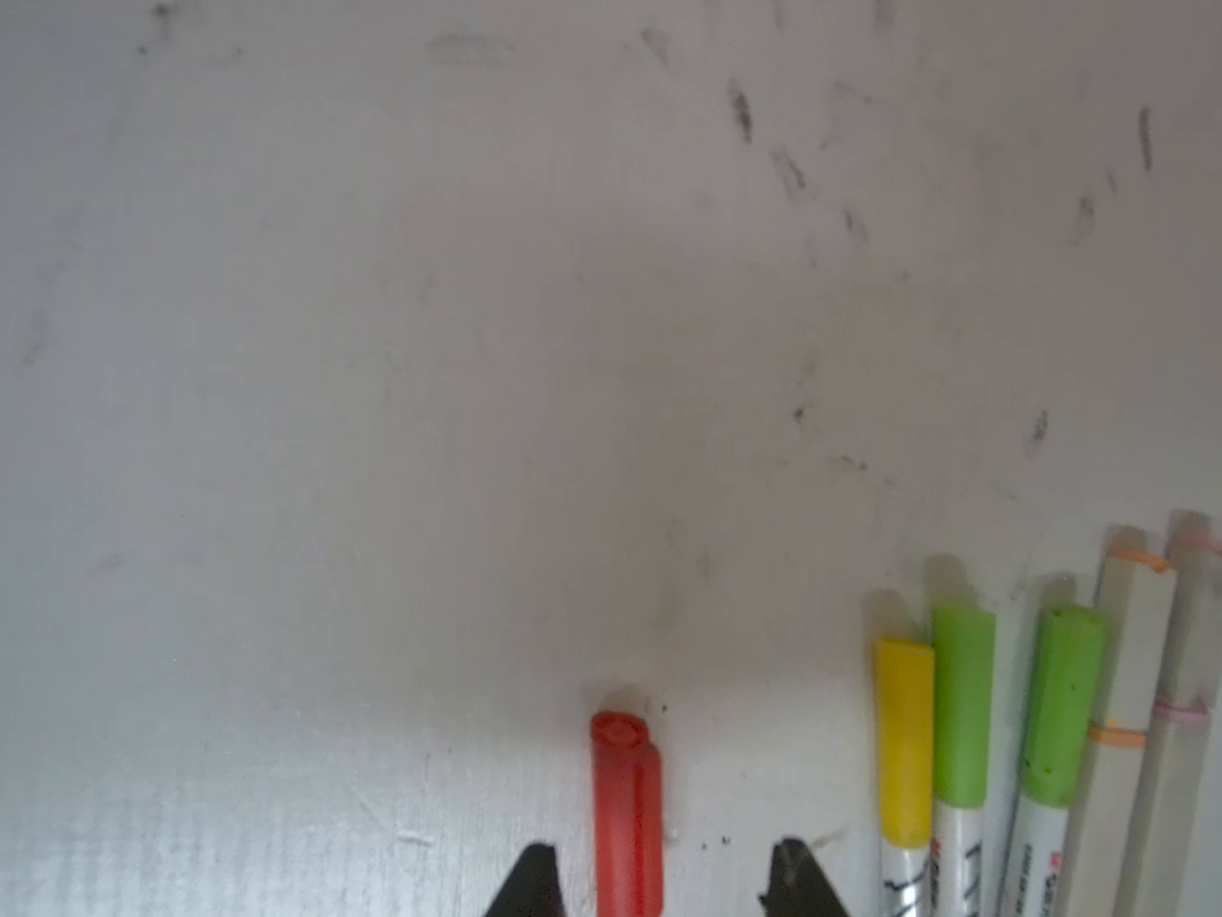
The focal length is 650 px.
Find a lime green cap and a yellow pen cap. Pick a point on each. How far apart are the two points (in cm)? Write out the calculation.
Lime green cap: pixel (961, 624), depth ≈ 14.0 cm
Yellow pen cap: pixel (903, 660), depth ≈ 13.6 cm
Difference in the image plane ≈ 1.5 cm
Depth difference = 14.0 − 13.6 = 0.4 cm
Total distance = √(difference in the image plane² + depth difference²) = √(1.5² + 0.4²) = 1.6 cm
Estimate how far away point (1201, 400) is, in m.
0.160
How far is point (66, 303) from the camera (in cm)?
10.2
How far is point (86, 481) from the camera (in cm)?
10.4
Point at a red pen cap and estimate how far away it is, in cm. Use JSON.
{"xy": [625, 761], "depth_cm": 12.3}
